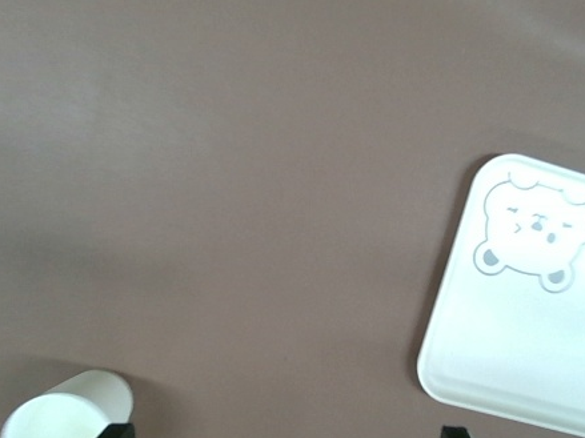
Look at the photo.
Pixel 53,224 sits 43.8 cm from the camera.
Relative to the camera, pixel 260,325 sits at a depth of 44.2 cm.
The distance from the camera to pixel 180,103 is 43.5 cm.
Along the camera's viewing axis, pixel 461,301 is 43.9 cm out.
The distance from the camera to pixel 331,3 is 43.2 cm.
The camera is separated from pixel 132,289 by 44.1 cm.
